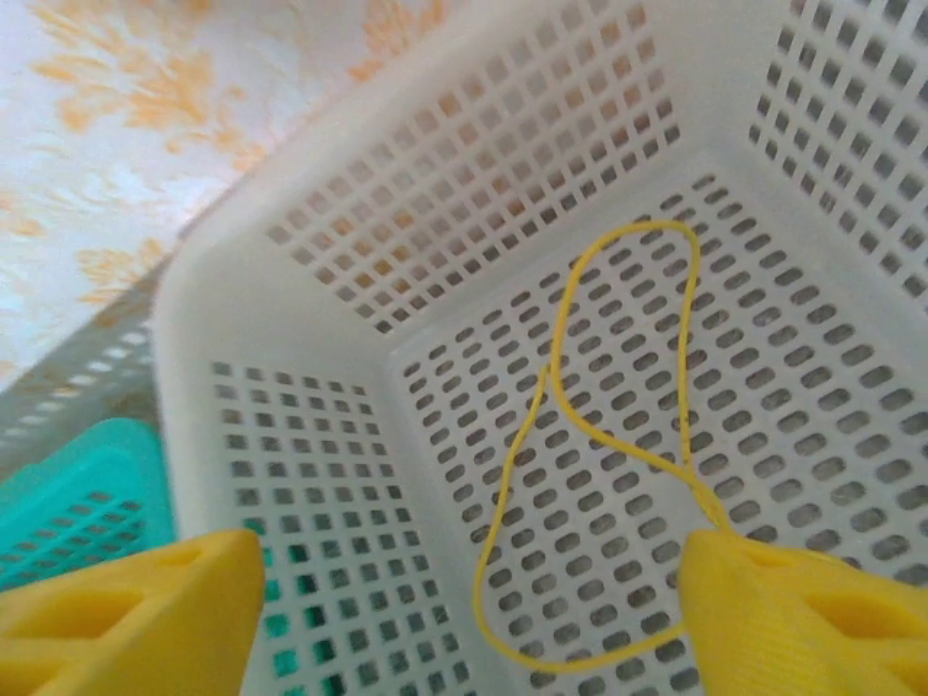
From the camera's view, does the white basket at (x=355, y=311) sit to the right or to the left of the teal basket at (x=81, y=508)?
right
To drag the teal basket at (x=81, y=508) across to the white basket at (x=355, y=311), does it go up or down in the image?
up
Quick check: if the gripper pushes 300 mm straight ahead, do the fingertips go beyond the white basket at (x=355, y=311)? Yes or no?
yes
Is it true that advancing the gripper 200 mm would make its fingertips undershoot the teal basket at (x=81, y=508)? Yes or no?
no
